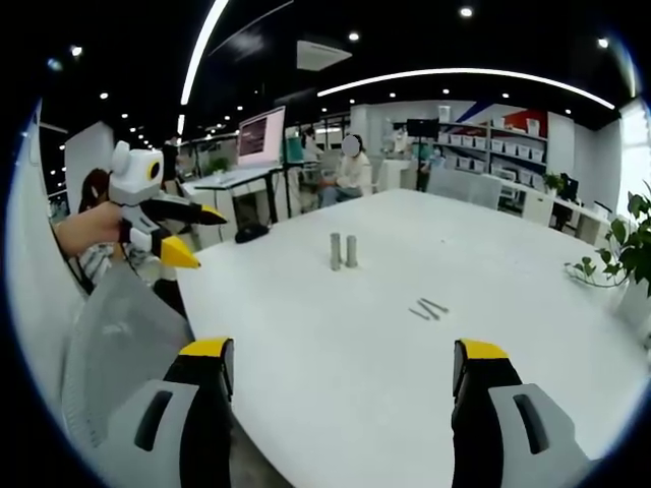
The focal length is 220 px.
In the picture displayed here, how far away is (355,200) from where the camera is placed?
939mm

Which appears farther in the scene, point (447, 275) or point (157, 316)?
point (447, 275)

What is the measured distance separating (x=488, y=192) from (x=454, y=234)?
58.1 cm

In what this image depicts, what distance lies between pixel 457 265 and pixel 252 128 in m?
0.930

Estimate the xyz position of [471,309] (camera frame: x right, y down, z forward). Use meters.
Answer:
(0.225, 0.104, 0.301)

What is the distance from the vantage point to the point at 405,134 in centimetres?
413.3

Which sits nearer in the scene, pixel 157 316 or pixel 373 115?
pixel 157 316

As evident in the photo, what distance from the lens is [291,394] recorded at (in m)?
0.196

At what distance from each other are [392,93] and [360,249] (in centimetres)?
618.4

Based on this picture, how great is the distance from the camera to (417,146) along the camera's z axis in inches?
149.20

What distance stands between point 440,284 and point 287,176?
6.178 feet

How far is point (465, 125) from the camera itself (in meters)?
4.001

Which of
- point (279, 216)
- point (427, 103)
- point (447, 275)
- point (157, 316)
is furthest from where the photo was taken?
point (427, 103)

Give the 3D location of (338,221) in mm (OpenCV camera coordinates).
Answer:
(4, -86, 701)

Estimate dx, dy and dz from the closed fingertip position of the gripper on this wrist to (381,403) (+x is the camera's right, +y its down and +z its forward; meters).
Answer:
(0.044, 0.105, 0.059)

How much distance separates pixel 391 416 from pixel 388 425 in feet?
0.039

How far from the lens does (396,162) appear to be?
3561 mm

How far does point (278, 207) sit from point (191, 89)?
134.18 inches

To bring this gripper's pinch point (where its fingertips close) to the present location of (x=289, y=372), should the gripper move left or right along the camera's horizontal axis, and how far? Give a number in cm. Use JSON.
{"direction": "left", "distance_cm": 6.2}

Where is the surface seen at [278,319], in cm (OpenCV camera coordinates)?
(-9.0, 11.0, 30.9)

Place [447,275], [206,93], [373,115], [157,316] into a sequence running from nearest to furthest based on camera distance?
[157,316]
[447,275]
[206,93]
[373,115]

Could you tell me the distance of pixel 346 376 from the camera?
8.66 inches

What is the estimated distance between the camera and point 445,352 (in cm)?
23.6

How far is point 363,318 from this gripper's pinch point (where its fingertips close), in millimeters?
193

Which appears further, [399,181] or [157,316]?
[399,181]

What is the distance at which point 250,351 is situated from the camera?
25.1 centimetres

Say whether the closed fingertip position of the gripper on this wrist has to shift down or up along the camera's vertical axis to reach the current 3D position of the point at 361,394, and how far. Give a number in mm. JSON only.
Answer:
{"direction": "down", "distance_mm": 100}
